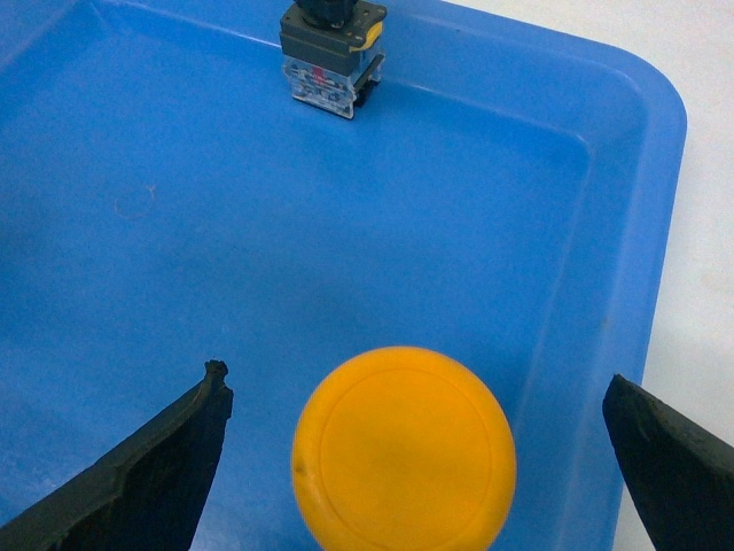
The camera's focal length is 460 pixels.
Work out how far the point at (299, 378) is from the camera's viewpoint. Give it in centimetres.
roughly 15.6 cm
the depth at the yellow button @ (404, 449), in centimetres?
roughly 7.6 cm
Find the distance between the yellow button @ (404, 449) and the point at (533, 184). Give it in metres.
roughly 0.146 m
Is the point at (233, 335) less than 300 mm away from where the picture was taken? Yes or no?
yes
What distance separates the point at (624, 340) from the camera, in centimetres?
roughly 13.2 cm
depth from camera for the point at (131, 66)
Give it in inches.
roughly 8.9 in
